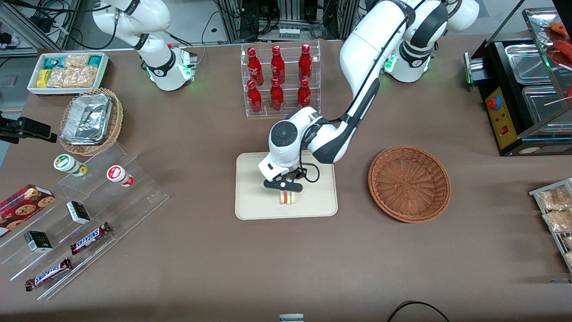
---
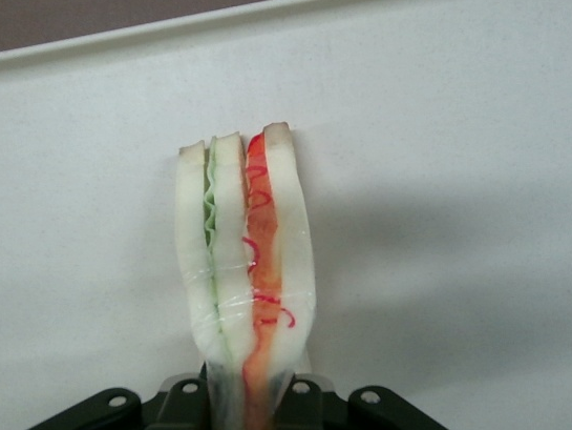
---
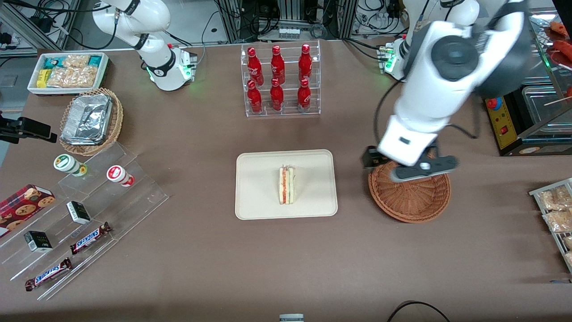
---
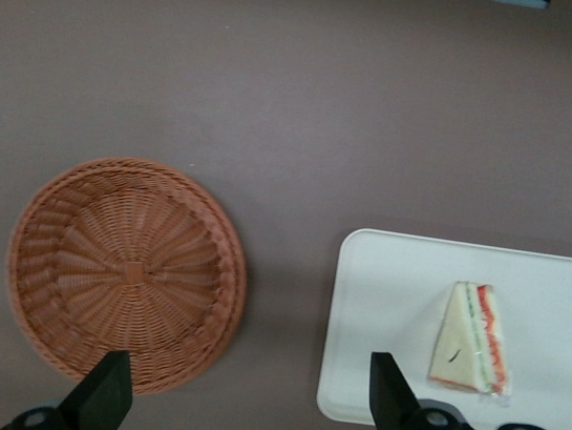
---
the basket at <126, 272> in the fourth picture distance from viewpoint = 52.7 centimetres
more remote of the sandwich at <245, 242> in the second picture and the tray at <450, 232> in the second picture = the tray
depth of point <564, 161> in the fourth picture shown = 53.9 centimetres
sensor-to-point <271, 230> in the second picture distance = 14.8 centimetres
